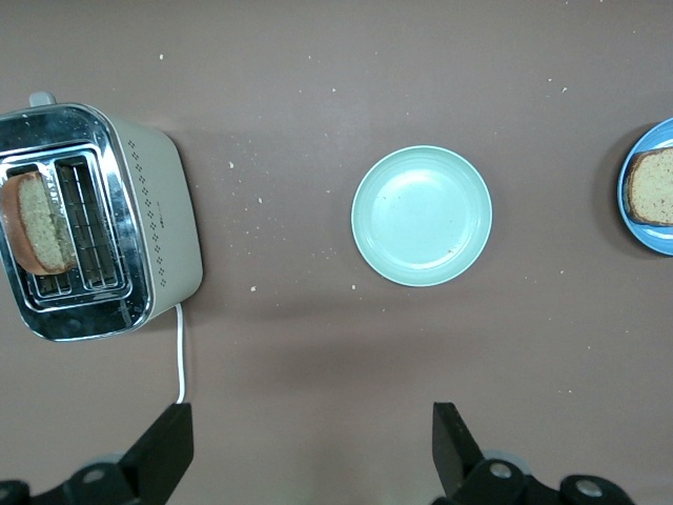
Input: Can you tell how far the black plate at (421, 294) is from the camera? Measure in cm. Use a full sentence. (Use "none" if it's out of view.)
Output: none
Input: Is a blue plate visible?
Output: yes
